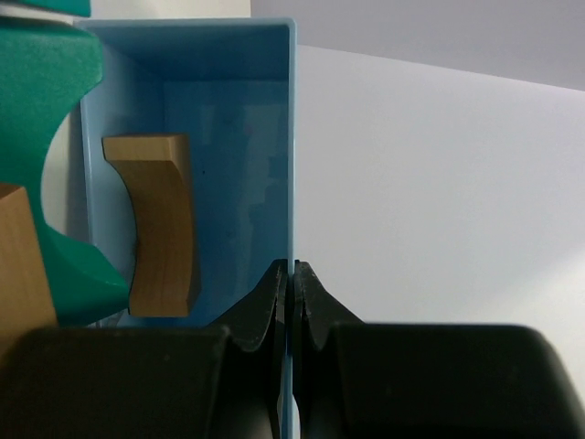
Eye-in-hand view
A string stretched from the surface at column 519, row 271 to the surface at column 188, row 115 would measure 69 centimetres.
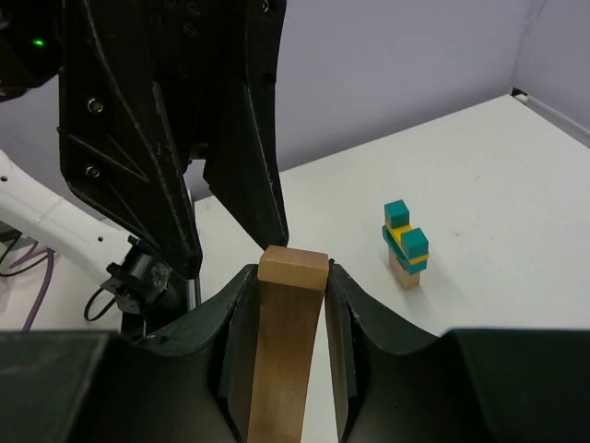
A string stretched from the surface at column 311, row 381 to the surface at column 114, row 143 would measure 39 centimetres.
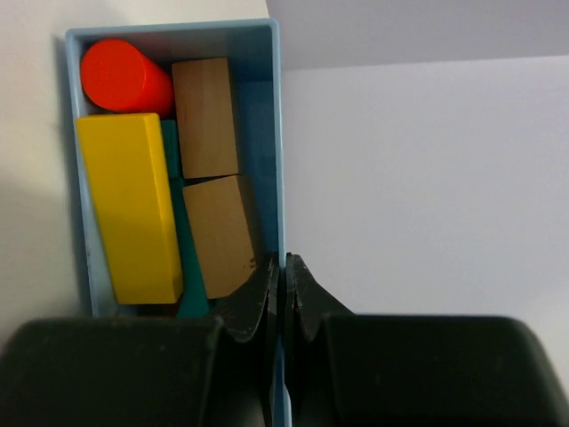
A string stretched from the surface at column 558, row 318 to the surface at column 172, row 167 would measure 70 centimetres.
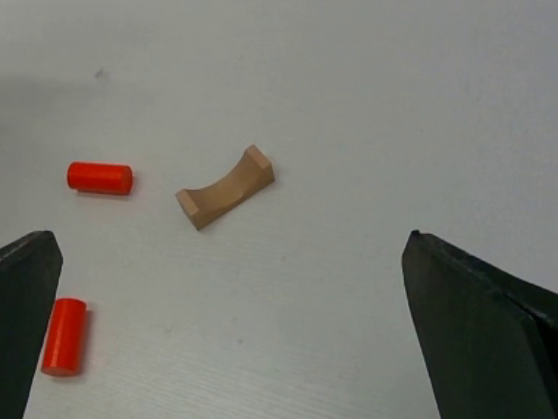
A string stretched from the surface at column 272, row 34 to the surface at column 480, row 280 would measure 48 centimetres.
